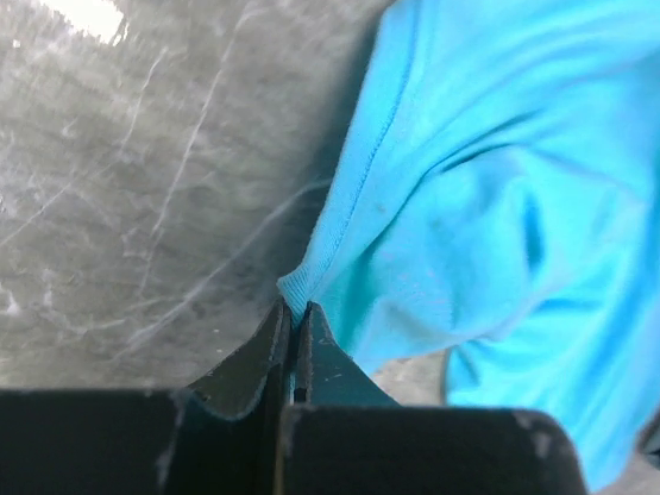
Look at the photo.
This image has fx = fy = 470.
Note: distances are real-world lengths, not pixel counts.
d(pixel <529, 276>, pixel <164, 237>):
0.18 m
distance camera to pixel <517, 75>:
0.24 m
pixel <144, 7> distance to camera:
0.16 m
range pixel <127, 74> to pixel <88, 254>:
0.07 m
depth diff pixel <375, 345> - pixel <88, 254>:
0.05 m
